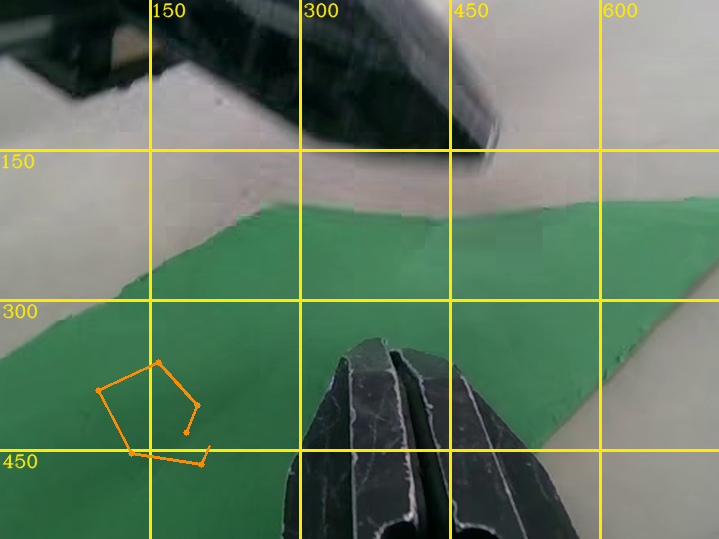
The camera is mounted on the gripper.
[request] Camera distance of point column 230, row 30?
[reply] 9.3 cm.
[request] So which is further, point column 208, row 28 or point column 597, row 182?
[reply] Point column 597, row 182.
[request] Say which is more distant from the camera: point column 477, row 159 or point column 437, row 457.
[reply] Point column 477, row 159.
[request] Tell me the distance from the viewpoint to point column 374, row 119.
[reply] 9.8 cm.
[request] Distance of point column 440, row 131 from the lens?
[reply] 9.7 cm.
